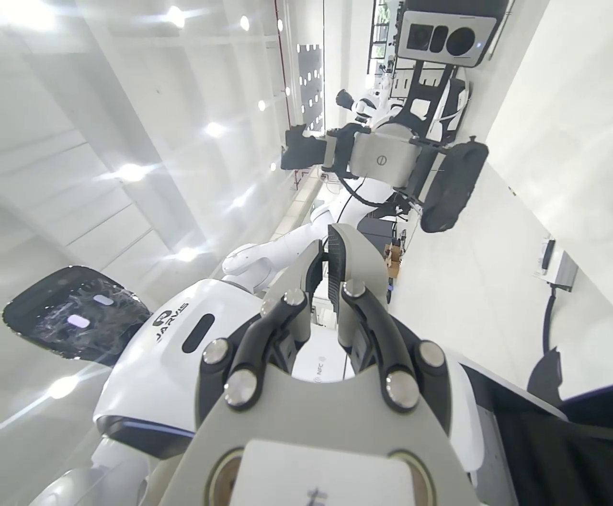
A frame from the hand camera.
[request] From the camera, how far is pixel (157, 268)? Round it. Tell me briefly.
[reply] I'd estimate 4.3m.
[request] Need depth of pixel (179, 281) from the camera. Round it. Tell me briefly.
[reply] Maybe 4.7m.
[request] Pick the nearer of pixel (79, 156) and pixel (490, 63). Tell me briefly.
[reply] Pixel (490, 63) sits closer.
